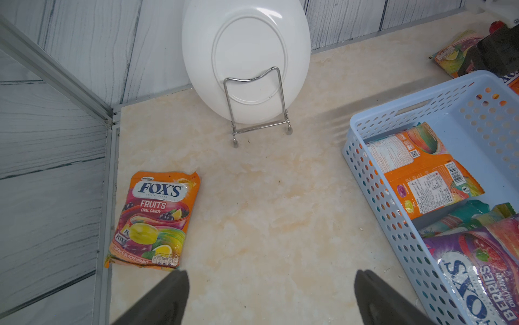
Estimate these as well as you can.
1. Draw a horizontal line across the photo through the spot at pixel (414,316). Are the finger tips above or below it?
The finger tips appear above the spot at pixel (414,316) in the photo.
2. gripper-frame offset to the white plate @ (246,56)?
Move the gripper 0.028 m left, 0.109 m up and 0.242 m forward.
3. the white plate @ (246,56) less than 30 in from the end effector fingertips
Yes.
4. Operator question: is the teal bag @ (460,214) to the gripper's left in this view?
No.
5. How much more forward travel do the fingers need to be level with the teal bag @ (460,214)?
0.161 m in the pointing direction.
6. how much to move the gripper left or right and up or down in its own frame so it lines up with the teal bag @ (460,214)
The sideways and vertical offset from the gripper's axis to the teal bag @ (460,214) is 0.303 m right and 0.093 m down.
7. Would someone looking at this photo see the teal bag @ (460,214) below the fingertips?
No.
